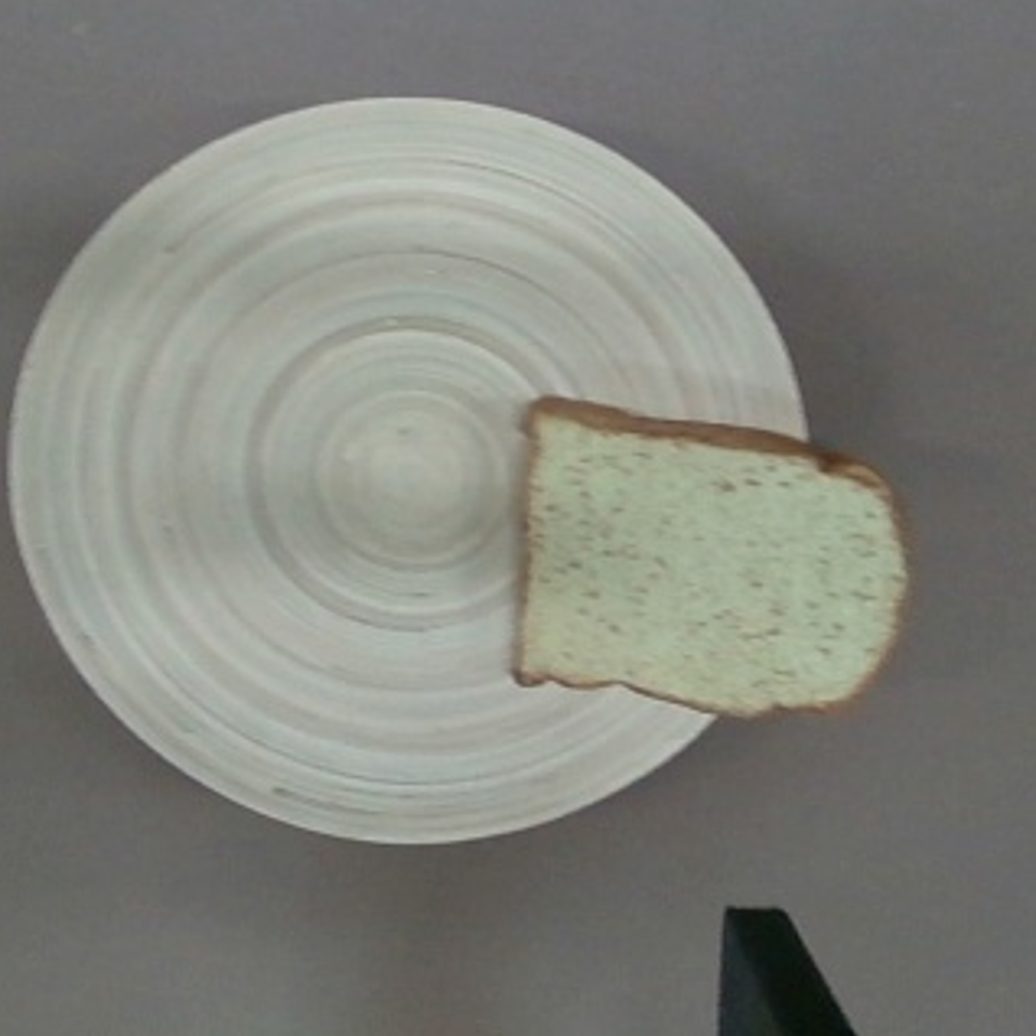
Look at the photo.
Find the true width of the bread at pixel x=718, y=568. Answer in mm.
137 millimetres

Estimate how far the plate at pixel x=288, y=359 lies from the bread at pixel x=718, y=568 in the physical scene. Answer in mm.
178 millimetres

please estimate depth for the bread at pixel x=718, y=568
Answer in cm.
46.3 centimetres

